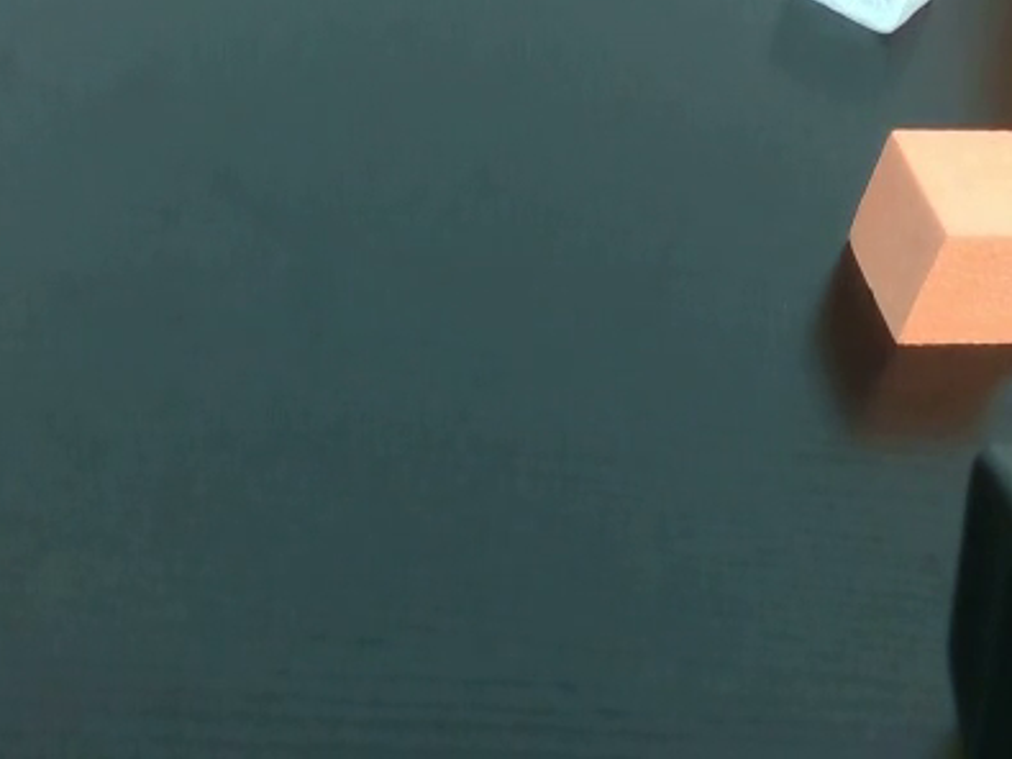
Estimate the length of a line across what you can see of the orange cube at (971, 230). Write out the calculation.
Physical size: about 5.3 cm
Opposite edges: (971, 129), (971, 344)
Size in pixels = 344 - 129 = 215 px
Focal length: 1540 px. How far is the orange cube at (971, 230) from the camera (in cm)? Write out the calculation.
Distance from the camera = focal length * physical size / size in pixels = 1540 * 5.3 / 215 = 38.0 cm
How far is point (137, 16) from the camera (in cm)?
43.1
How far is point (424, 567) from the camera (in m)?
0.308
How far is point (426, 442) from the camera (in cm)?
33.2
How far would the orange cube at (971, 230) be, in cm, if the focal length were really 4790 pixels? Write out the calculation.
Distance from the camera = focal length * physical size / size in pixels = 4790 * 5.3 / 215 = 118.1 cm
